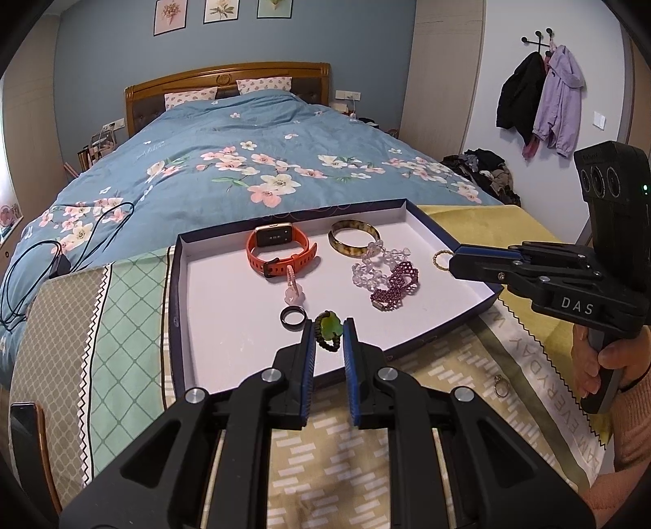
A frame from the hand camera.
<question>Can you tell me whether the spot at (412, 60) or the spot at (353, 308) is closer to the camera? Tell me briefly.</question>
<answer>Pretty sure it's the spot at (353, 308).</answer>
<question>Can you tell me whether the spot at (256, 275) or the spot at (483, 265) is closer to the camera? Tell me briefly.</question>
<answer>Pretty sure it's the spot at (483, 265).</answer>
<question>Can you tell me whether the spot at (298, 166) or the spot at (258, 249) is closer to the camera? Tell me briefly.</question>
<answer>Pretty sure it's the spot at (258, 249).</answer>
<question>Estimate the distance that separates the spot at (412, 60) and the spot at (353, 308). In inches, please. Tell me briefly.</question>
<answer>I'd say 109.0 inches.</answer>
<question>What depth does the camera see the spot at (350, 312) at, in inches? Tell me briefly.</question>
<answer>8.7 inches from the camera.</answer>
